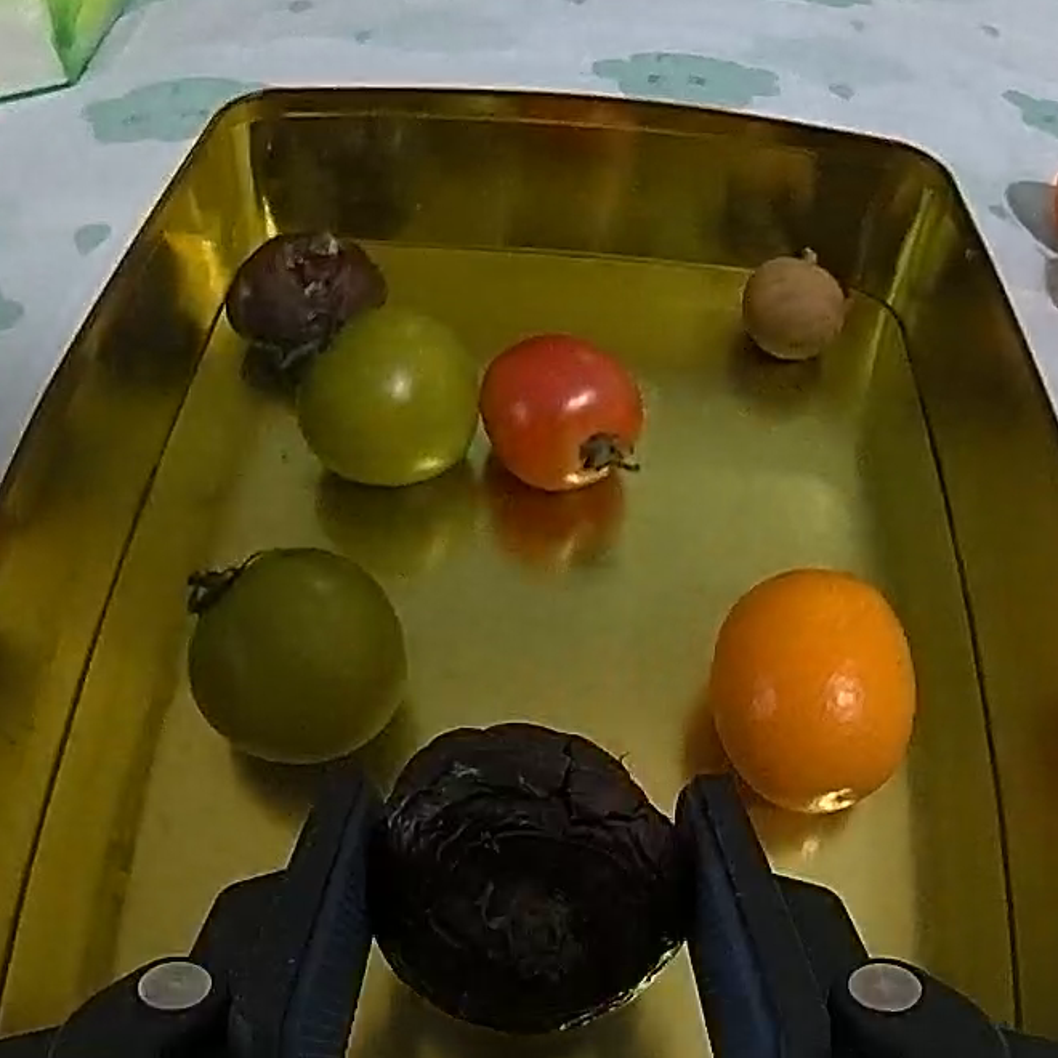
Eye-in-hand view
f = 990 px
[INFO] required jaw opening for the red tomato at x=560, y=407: 31 millimetres
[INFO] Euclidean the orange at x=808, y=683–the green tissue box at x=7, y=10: 344 millimetres
